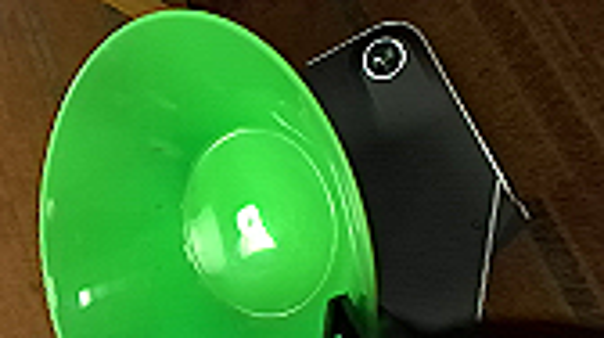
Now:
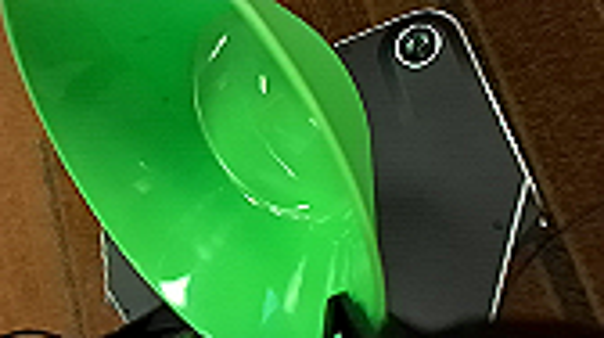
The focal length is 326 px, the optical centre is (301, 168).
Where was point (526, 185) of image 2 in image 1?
[499, 184]
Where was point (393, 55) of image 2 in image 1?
[361, 71]
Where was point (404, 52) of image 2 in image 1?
[372, 66]
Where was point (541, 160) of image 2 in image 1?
[526, 149]
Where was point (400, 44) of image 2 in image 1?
[368, 59]
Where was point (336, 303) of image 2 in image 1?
on the gripper
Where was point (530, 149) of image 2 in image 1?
[515, 140]
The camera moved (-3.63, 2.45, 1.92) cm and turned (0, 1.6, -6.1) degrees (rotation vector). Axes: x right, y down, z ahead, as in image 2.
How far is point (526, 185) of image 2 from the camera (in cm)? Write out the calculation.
Match in image 1: (499, 184)
Lens distortion: small
With the camera's turn undone = (499, 184) rotated by (0, -1.6, 6.1) degrees = (484, 204)
Shift in x = 484 − 526 = -42 px
Pixels from centre = 484 − 301 = 183 px
Depth = (focal length × move right − pixels from centre × move ahead) / shift = (326 × (-3.63) − 183 × 1.92) / (-42) = (-1183.38 − 351.36) / (-42) = -1534.74 / (-42) = 36.5 cm
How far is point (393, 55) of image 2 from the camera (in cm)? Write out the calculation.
Match in image 1: (361, 71)
Lens distortion: small
With the camera's turn undone = (361, 71) rotated by (0, -1.6, 6.1) degrees = (362, 78)
Shift in x = 362 − 393 = -31 px
Pixels from centre = 362 − 301 = 61 px
Depth = (focal length × move right − pixels from centre × move ahead) / shift = (326 × (-3.63) − 61 × 1.92) / (-31) = (-1183.38 − 117.12) / (-31) = -1300.5 / (-31) = 42.0 cm
